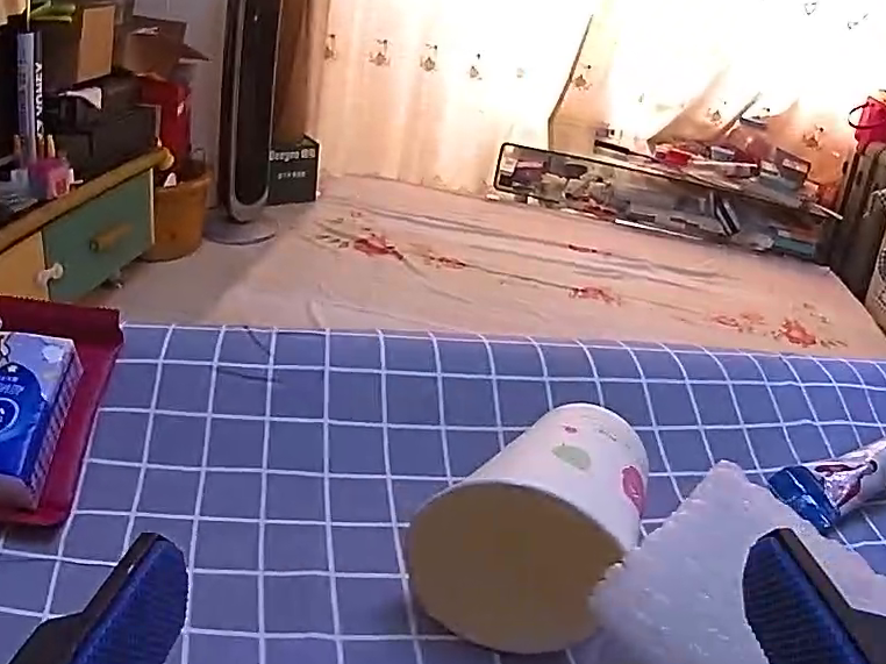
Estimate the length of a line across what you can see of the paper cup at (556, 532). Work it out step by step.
True span ≈ 9.2 cm
Edges: (434, 623), (645, 468)
Span in pixels = √((645 − 434)² + (623 − 468)²) = 262 px
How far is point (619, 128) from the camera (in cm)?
266.0
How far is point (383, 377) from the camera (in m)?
0.334
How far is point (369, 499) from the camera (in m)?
0.289
